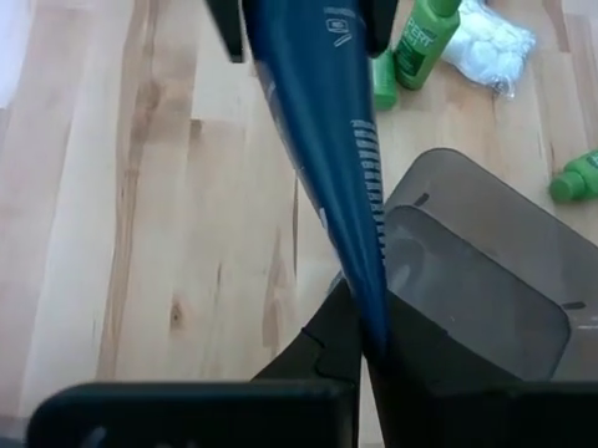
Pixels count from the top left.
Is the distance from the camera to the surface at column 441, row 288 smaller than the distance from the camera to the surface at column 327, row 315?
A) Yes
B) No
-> B
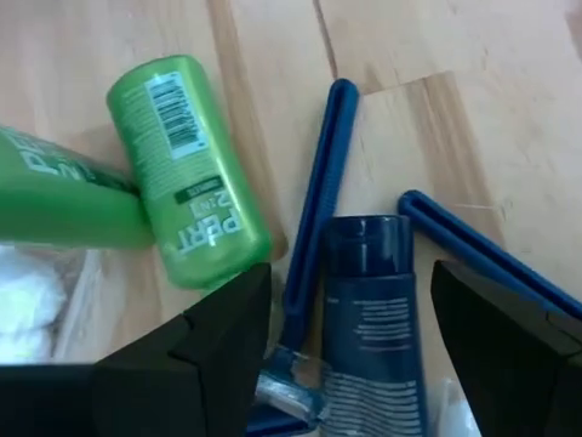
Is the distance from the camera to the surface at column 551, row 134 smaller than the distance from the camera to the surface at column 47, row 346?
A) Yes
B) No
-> A
